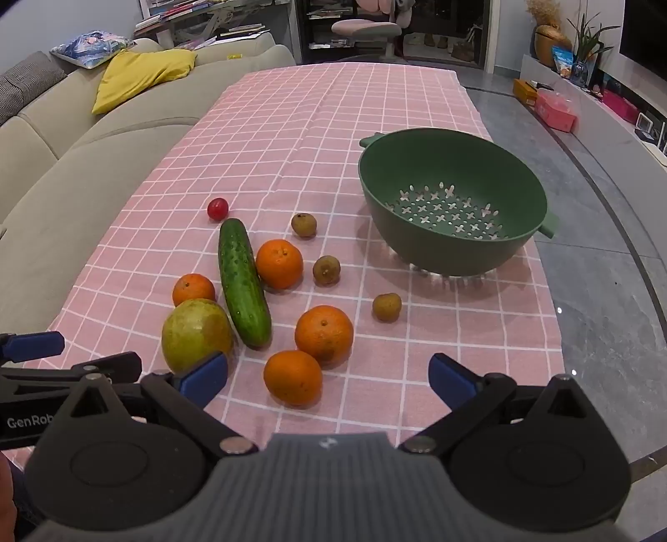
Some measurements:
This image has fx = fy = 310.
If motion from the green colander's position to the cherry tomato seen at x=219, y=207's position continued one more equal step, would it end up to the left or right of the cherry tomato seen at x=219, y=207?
left
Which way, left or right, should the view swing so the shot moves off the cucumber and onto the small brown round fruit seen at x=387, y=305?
right
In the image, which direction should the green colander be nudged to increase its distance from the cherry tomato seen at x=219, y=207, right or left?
right
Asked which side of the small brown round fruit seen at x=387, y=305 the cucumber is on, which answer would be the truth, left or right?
left
